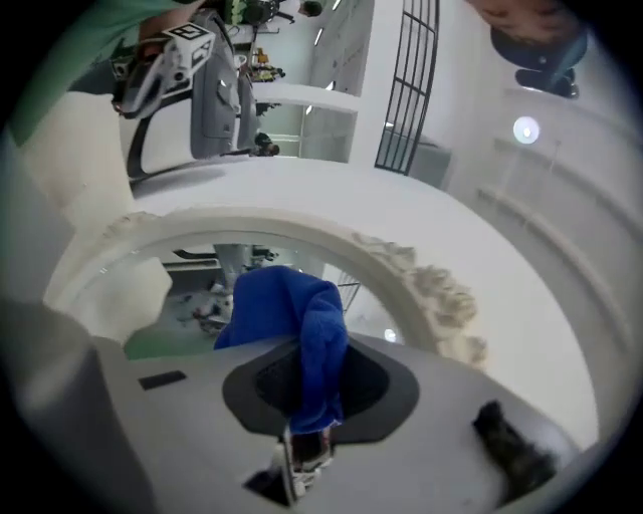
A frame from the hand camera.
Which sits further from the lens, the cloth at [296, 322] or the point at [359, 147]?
The point at [359, 147]
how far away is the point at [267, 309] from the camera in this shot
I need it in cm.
11.0 cm
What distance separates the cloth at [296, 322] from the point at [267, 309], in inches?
1.0 in
